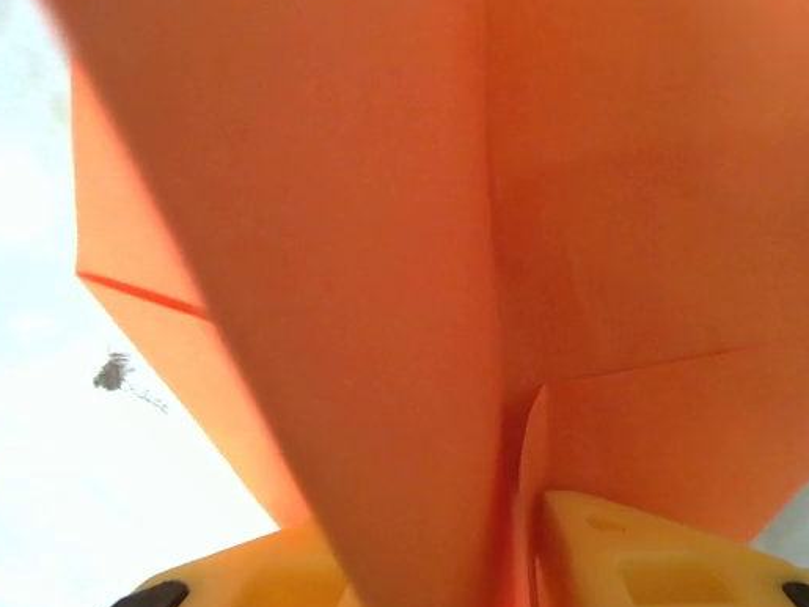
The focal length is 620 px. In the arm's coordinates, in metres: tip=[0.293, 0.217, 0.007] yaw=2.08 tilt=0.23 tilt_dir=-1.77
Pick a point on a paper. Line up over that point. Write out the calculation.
Paper: at (673, 184)
Spot straight below the gripper: (487, 517)
Gap right in the image ~ 0.024 m
Gap up in the image ~ 0.049 m
Image right, in the arm's axes = (cos(yaw), sin(yaw)) = (cos(2.08), sin(2.08)) = (-0.487, 0.873)
Image up, in the arm's axes = (-sin(yaw), cos(yaw)) = (-0.873, -0.487)
Move = gap right * image right + gap up * image up = 0.024 * (-0.487, 0.873) + 0.049 * (-0.873, -0.487) = (-0.054, -0.003) m
New position = tip + move = (0.293, 0.217) + (-0.054, -0.003) = (0.239, 0.214) m
Length of the move = sqrt((-0.054)**2 + (-0.003)**2) = 0.054 m
Lined up to begin with (within 0.02 m)? 0.054 >= 0.02, so no
